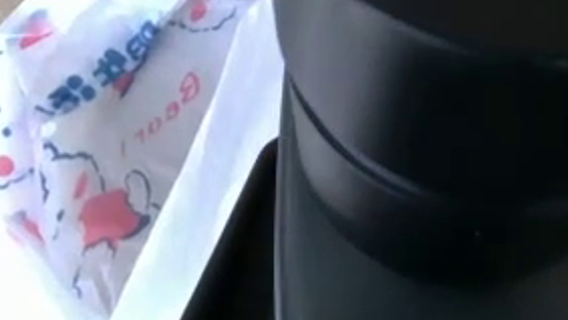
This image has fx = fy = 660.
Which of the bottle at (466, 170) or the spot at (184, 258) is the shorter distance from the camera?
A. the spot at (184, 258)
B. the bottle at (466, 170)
B

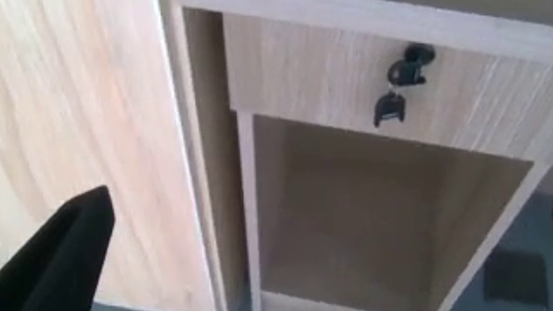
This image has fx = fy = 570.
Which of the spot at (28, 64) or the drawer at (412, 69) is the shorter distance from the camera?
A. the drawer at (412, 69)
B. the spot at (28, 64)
A

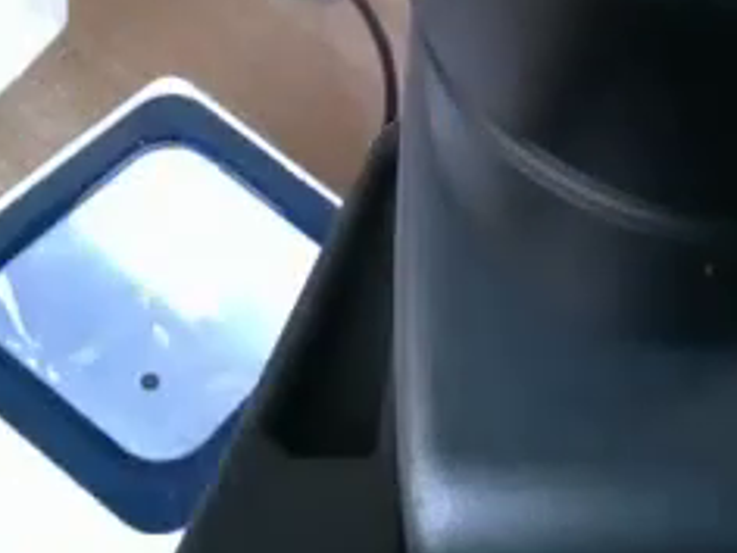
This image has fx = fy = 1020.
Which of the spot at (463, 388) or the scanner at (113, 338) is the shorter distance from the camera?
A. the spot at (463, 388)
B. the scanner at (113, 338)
A

